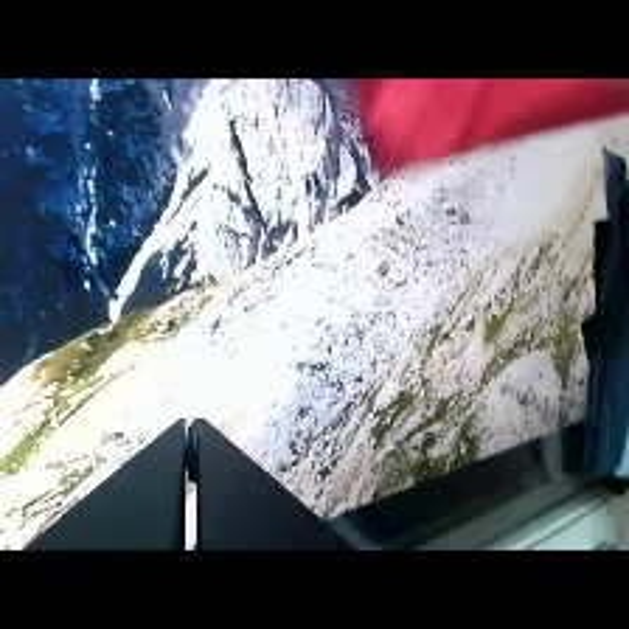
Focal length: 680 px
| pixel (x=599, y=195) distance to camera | 70.3 centimetres. |
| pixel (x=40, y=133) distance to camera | 33.0 centimetres. |
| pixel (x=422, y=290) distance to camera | 52.6 centimetres. |
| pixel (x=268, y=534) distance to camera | 10.3 centimetres. |
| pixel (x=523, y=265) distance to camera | 61.8 centimetres. |
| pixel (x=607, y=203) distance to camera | 71.3 centimetres. |
